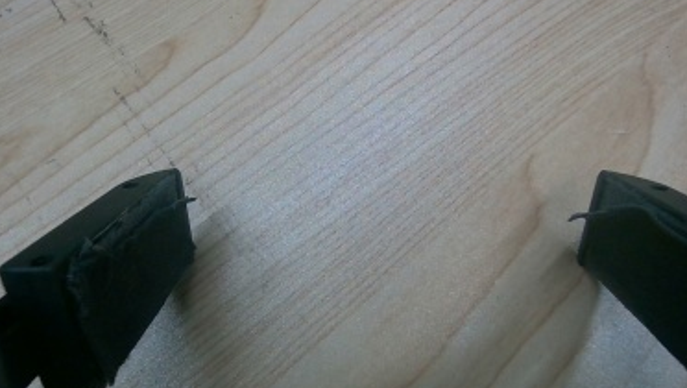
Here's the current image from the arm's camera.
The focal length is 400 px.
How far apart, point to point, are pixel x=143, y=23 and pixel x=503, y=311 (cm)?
13.2 centimeters
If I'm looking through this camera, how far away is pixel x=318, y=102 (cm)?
11.2 centimeters
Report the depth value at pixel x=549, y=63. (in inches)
4.6 inches
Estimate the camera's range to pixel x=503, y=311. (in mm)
90 millimeters
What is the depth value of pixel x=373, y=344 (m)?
0.088 meters
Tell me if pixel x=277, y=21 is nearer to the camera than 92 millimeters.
no
